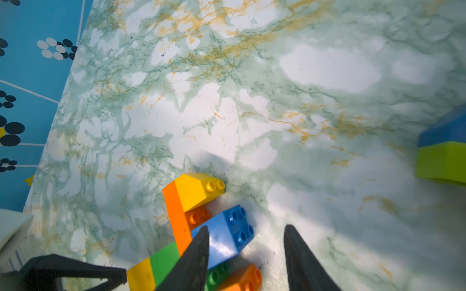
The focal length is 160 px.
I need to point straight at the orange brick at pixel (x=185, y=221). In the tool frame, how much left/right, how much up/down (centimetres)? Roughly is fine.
left 5, down 4
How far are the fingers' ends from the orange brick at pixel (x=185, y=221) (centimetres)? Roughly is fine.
7
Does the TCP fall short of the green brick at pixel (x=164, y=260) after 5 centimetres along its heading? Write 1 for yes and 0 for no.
0
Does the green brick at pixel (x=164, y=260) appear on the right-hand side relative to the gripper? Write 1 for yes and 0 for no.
0
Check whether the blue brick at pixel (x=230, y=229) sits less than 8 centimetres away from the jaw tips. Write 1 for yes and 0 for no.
1
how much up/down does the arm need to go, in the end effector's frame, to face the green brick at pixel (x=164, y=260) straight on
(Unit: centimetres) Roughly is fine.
down 7
